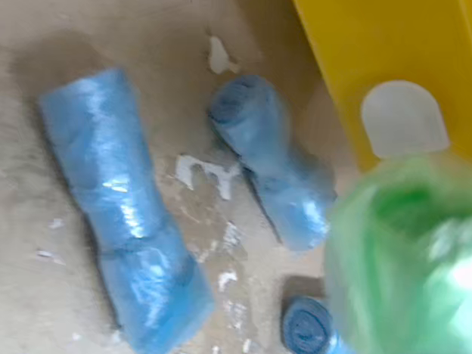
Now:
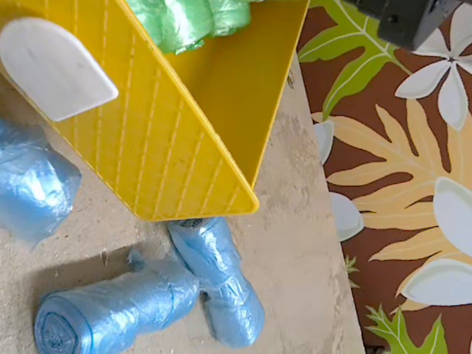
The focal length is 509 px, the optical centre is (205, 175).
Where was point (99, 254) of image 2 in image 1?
[322, 277]
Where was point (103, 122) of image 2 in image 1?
hidden
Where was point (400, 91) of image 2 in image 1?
out of view
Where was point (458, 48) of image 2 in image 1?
out of view
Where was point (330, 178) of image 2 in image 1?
out of view
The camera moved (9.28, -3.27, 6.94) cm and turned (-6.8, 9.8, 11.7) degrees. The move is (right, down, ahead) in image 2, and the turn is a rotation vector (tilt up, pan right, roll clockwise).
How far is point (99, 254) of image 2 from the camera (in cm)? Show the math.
In image 1: (322, 277)
Lens distortion: small, but non-square pixels can throw off triangulation
Depth ~ 30.9 cm
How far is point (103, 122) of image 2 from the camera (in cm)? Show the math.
In image 1: hidden, so can't triangulate
Depth ~ 20.0 cm
